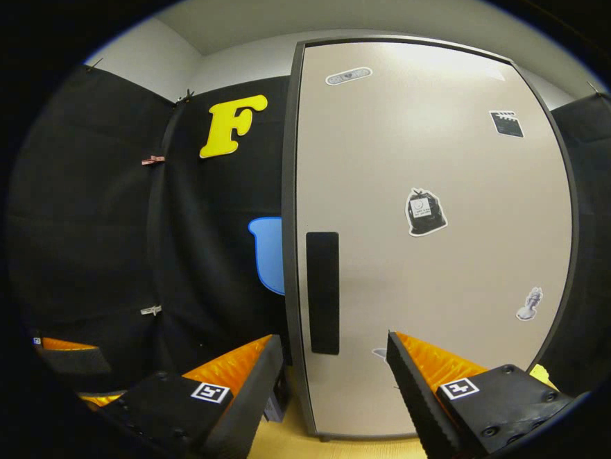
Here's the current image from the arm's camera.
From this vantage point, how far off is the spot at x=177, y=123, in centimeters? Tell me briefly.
Close to 80.3 cm.
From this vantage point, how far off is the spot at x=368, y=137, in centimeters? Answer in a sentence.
I'd estimate 23.0 cm.
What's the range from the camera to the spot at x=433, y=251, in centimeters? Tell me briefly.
Depth: 21.0 cm.
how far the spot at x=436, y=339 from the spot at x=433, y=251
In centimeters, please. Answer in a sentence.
They're about 12.7 cm apart.
